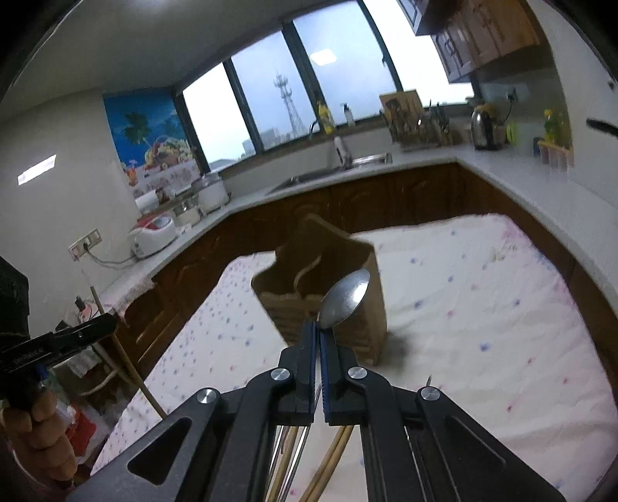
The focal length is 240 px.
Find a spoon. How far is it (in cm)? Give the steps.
Pixel: (345, 297)
Endpoints: (319, 327), (367, 270)
Span in the image = √((367 − 319)² + (327 − 270)²) = 75 px
Real span ≈ 3.6 cm
Distance = focal length × real span ÷ span in the image = 240 × 3.6 ÷ 75 = 11.5 cm
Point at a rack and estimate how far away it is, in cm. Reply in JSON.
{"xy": [309, 286], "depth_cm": 29.2}
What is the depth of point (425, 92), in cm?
138.5
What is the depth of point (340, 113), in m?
1.676
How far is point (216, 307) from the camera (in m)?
0.572
